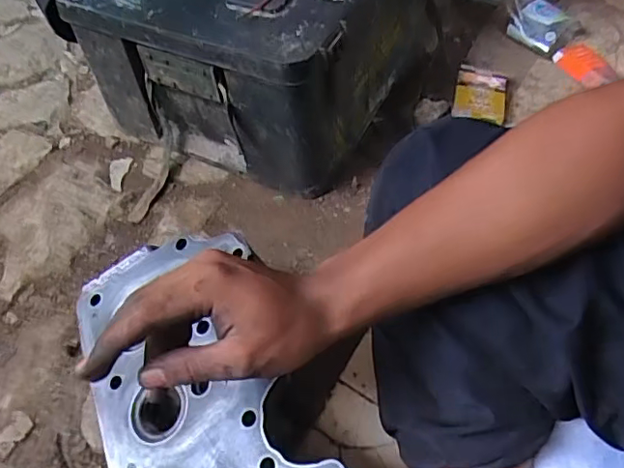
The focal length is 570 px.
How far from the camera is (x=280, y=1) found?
0.606 m

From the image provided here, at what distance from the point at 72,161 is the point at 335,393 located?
506mm

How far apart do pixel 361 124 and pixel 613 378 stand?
1.615 ft

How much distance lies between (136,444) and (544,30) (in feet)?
2.589

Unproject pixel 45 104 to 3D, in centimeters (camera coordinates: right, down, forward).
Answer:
(-42.7, -20.7, 89.4)

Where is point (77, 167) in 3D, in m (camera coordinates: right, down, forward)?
(-0.336, -0.095, 0.804)

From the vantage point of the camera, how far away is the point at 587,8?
917 millimetres

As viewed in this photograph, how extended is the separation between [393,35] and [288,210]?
0.283 metres

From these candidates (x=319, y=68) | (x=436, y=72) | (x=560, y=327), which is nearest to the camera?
(x=560, y=327)

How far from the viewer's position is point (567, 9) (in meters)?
0.915

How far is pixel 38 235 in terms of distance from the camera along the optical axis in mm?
727

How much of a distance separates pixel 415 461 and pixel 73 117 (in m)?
0.724

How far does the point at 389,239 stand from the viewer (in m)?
0.380

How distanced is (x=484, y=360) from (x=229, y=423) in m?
0.192

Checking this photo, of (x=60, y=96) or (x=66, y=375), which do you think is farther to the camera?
(x=60, y=96)

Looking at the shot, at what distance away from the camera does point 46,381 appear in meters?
0.602

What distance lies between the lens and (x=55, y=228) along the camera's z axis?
2.395 ft

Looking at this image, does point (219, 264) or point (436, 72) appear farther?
point (436, 72)

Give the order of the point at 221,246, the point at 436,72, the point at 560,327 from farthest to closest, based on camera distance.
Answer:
the point at 436,72 > the point at 221,246 > the point at 560,327

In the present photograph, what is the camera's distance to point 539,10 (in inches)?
34.42

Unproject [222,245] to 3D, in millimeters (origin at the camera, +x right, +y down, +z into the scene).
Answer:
(-79, 9, 503)

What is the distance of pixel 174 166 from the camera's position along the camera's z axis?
798 millimetres

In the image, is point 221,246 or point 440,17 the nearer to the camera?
point 221,246
